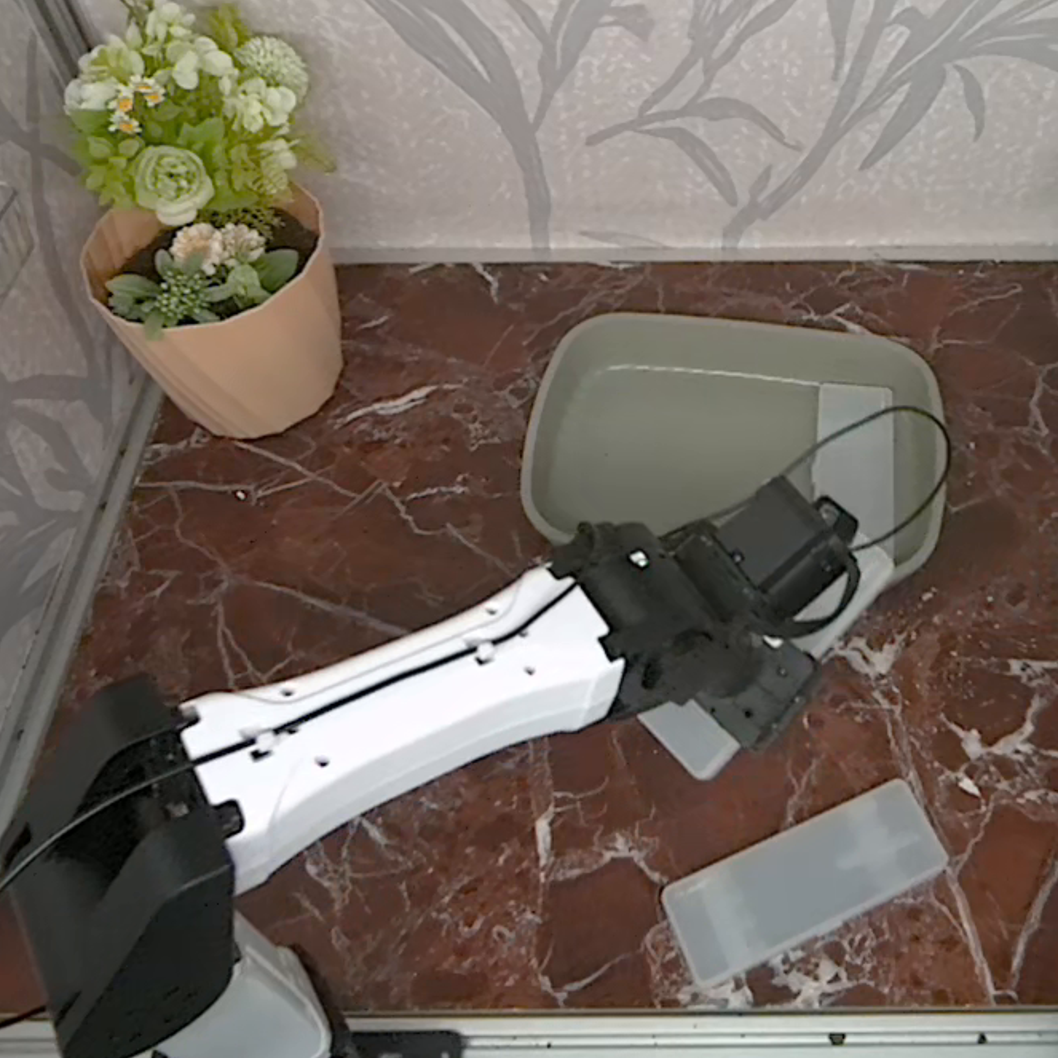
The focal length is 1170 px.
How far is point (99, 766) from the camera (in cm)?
43.7
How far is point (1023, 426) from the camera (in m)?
1.10
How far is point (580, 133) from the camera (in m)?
1.16
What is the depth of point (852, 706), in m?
0.93
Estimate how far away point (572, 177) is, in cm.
120.3
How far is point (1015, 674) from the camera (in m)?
0.94
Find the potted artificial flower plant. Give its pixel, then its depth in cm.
(221, 273), 95.8 cm
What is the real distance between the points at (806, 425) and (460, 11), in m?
0.49
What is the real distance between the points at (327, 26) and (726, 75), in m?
0.37
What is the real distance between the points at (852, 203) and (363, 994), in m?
0.83
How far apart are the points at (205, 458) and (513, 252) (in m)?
0.38
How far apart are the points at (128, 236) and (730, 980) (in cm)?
77.8
